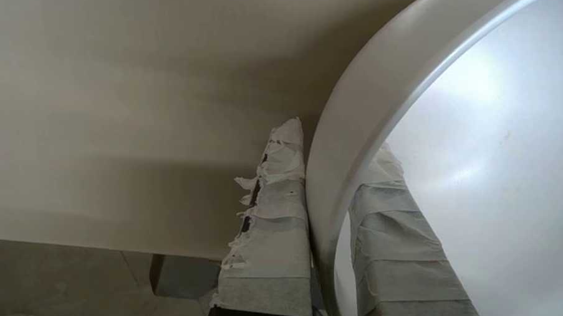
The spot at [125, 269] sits 1.39 m from the camera.
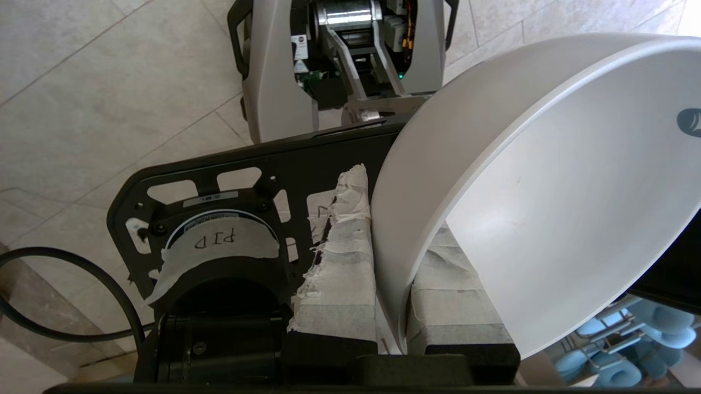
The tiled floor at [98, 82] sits 0.98 m from the camera.
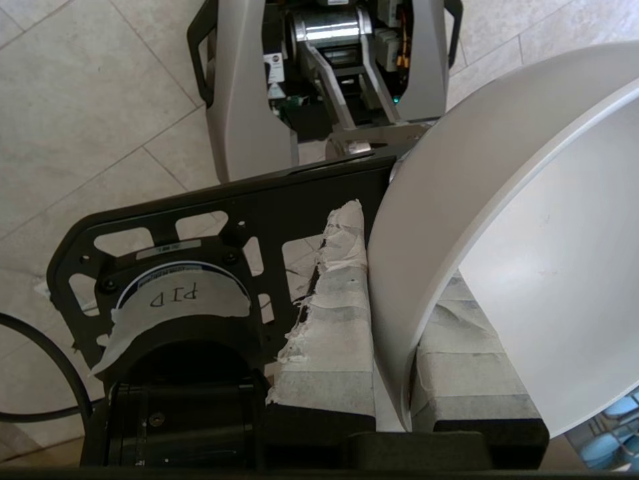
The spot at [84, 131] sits 1.09 m from the camera.
